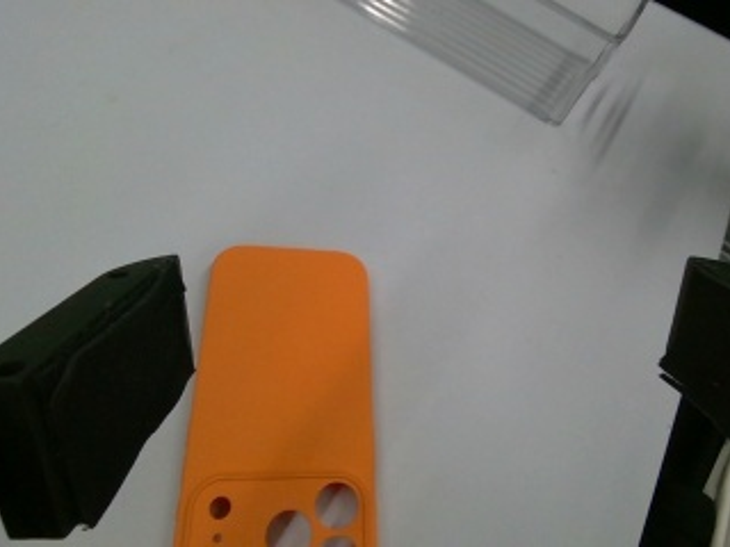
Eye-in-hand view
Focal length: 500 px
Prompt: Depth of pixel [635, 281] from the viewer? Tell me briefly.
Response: Its depth is about 29.1 cm.

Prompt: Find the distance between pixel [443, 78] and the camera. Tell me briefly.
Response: Depth: 35.1 cm.

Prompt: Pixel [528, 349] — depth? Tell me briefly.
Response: Looks like 25.7 cm.

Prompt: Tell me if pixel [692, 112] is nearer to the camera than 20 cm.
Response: no

